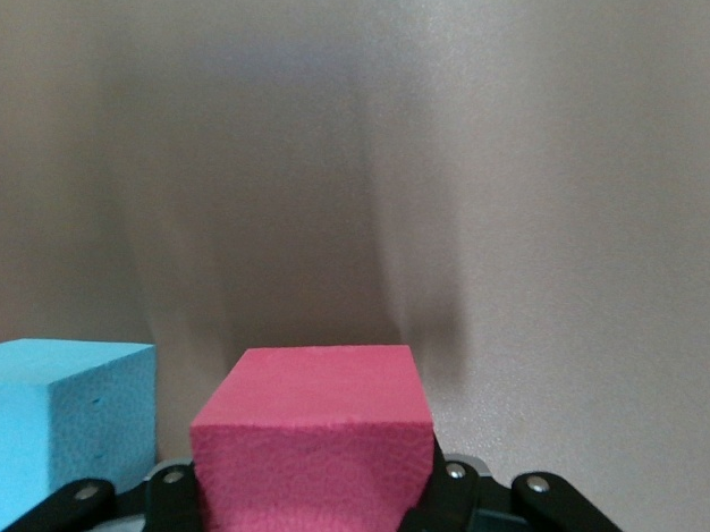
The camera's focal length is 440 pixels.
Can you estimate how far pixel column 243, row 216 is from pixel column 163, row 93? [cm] 6.1
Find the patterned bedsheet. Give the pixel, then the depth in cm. no patterned bedsheet visible
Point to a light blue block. column 64, row 408
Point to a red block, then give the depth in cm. column 313, row 442, 10.5 cm
